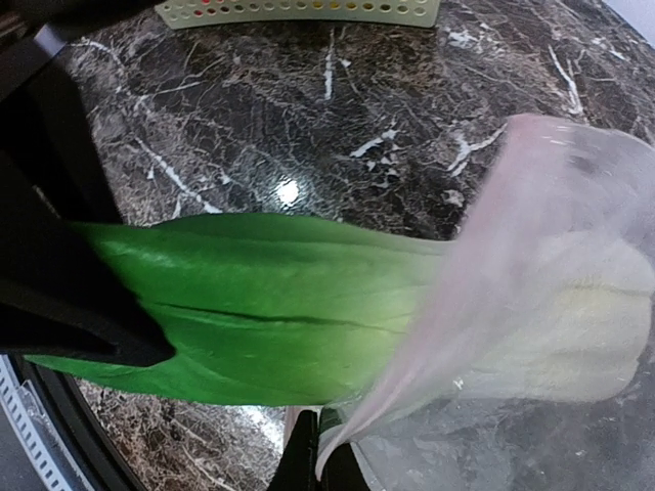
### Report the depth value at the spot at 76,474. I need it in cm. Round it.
Estimated at 22 cm.

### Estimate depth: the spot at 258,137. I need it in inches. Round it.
I'd say 10 in.

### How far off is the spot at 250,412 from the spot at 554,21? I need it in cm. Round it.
~46 cm

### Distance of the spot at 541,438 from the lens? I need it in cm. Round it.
Looks like 19 cm.

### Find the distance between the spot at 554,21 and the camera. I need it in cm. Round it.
Maybe 26 cm.

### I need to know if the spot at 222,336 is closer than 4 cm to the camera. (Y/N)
N.

